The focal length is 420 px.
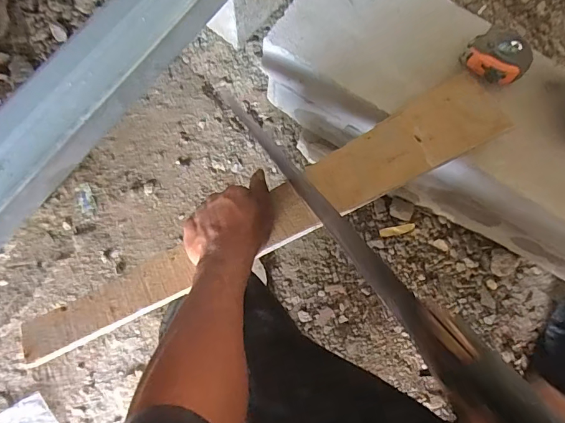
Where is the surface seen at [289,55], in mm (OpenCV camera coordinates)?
(8, -200, 530)

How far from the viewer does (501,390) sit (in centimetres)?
25.7

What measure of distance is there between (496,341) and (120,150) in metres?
0.711

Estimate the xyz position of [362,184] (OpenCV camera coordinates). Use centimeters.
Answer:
(9.2, -3.1, 47.7)

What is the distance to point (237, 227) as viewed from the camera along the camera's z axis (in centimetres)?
40.8

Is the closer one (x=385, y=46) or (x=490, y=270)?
(x=385, y=46)

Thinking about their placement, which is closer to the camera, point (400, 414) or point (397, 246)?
point (400, 414)

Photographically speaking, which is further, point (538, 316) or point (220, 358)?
point (538, 316)

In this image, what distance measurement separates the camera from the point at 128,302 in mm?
428

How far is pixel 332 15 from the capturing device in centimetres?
55.0

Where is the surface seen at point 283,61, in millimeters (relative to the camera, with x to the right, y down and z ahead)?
(1, -195, 540)

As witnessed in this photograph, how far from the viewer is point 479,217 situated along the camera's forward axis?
1.994ft

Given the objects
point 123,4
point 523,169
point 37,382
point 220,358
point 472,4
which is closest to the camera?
point 220,358

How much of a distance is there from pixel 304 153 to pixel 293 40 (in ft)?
0.772

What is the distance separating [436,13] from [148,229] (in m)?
0.537

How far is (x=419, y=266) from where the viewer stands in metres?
0.706

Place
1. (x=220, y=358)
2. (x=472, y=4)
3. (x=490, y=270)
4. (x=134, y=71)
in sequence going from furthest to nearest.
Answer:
(x=472, y=4) > (x=490, y=270) > (x=134, y=71) > (x=220, y=358)

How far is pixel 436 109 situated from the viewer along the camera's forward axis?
0.510 metres

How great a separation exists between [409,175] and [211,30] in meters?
0.453

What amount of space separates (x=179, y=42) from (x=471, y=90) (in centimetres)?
35.5

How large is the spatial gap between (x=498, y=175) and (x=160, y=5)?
43.1 cm

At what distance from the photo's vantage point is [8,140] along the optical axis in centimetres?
37.6

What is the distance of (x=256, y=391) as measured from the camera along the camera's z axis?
383 millimetres
